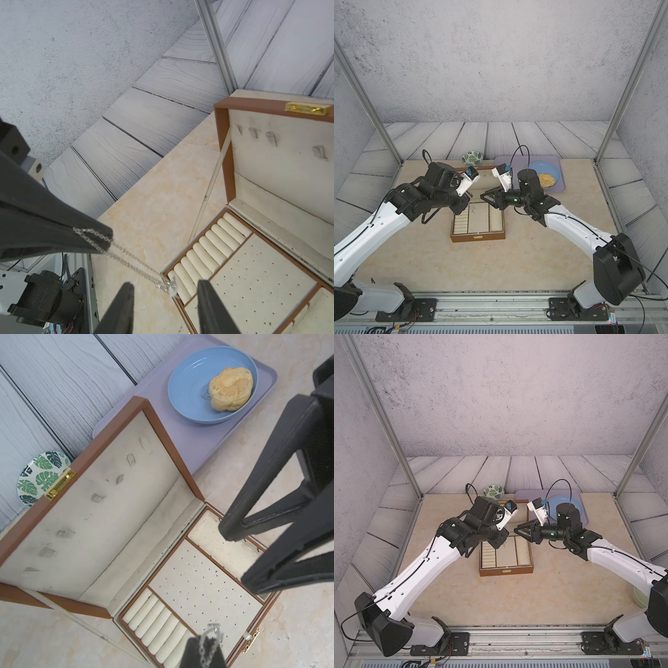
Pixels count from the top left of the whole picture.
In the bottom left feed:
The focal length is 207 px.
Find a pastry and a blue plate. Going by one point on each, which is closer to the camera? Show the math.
Pastry: at (231, 389), depth ≈ 42.4 cm
Blue plate: at (191, 394), depth ≈ 48.3 cm
Compare the depths: 42.4 < 48.3
Closer to the camera: pastry
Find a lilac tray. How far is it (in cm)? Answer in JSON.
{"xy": [181, 436], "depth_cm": 45.6}
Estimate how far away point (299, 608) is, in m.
0.332
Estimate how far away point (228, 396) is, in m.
0.418
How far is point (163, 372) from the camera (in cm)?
51.9
